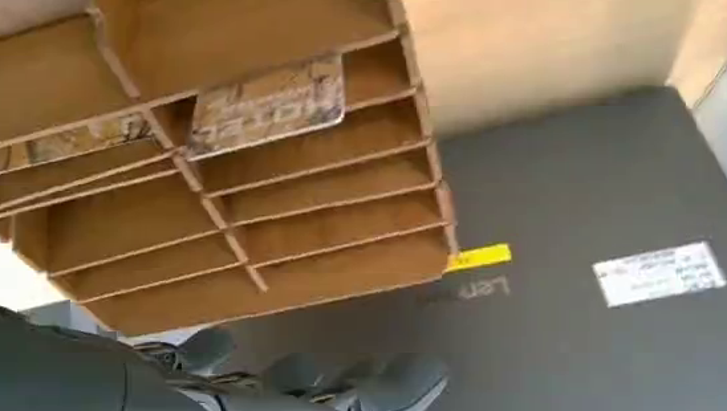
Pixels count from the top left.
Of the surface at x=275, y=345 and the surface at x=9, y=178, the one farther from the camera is the surface at x=275, y=345.
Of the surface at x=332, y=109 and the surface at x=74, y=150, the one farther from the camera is the surface at x=74, y=150.
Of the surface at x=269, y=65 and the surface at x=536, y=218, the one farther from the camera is the surface at x=536, y=218.
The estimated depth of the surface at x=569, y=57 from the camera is 40.5 centimetres.
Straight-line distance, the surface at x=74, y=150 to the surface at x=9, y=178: 3.9 centimetres.
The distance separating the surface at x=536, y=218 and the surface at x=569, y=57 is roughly 11.0 centimetres.
